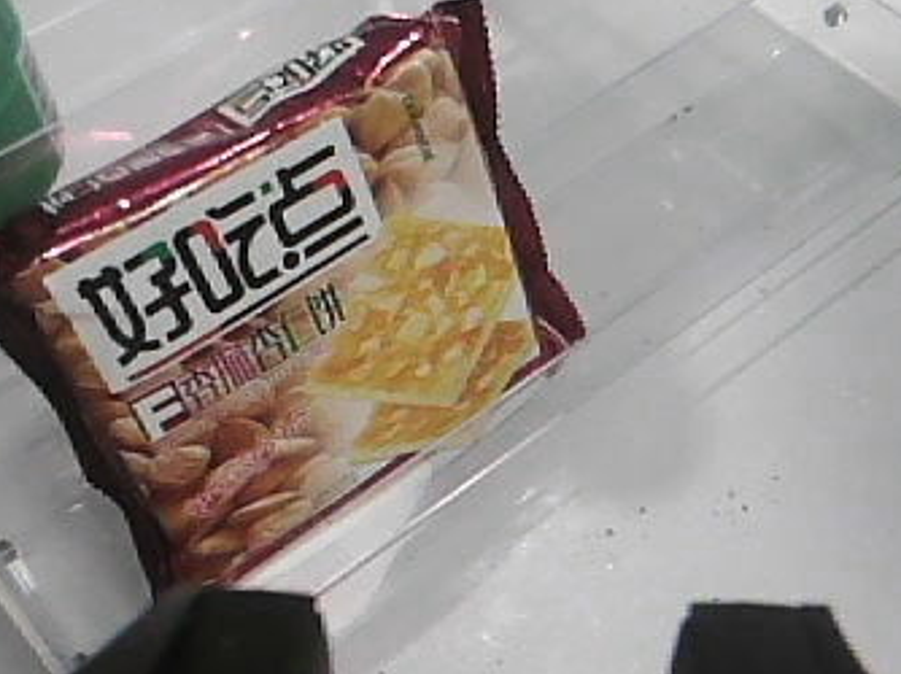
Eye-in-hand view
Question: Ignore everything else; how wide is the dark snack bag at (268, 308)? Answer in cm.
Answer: 13.5 centimeters

